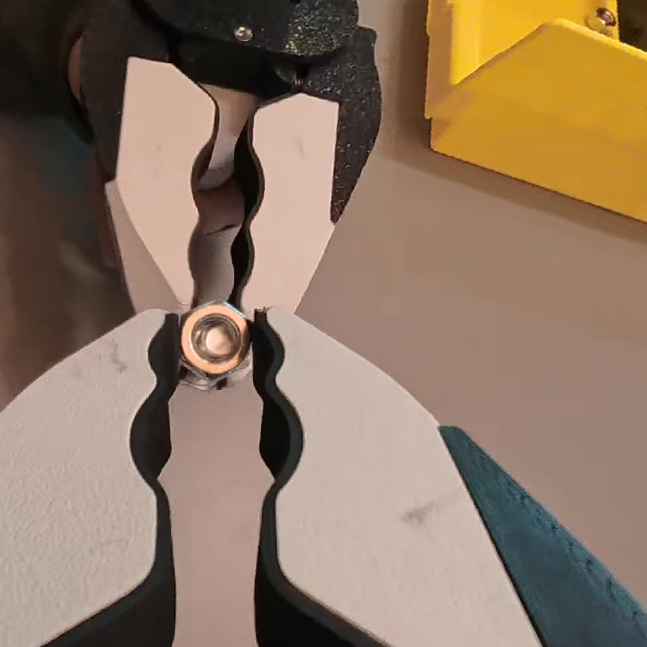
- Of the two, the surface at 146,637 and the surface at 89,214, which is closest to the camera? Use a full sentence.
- Between the surface at 146,637 and the surface at 89,214, the one more in the foreground is the surface at 146,637.
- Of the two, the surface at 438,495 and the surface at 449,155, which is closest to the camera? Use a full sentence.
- Between the surface at 438,495 and the surface at 449,155, the one more in the foreground is the surface at 438,495.
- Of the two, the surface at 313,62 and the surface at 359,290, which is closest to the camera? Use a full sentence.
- Between the surface at 313,62 and the surface at 359,290, the one more in the foreground is the surface at 313,62.
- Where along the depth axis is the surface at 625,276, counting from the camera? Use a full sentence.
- The surface at 625,276 appears at a camera distance of 410 millimetres.
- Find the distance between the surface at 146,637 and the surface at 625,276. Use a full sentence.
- Between the surface at 146,637 and the surface at 625,276, the distance is 396 millimetres.
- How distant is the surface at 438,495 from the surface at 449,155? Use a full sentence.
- From the surface at 449,155 to the surface at 438,495 it is 333 millimetres.
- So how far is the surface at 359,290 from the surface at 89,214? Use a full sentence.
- A string stretched from the surface at 359,290 to the surface at 89,214 would measure 138 millimetres.
